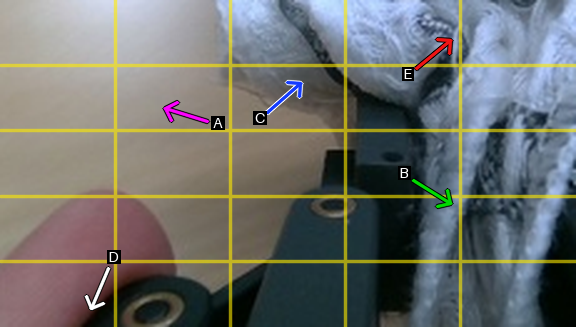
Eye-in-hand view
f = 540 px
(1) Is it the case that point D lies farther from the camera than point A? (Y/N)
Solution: N.
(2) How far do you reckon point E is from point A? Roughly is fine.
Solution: It's about 13cm.
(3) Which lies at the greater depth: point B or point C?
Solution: point C
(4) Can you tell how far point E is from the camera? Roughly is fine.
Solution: I'd say 8cm.
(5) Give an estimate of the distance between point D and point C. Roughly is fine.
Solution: My estimate is 6cm.
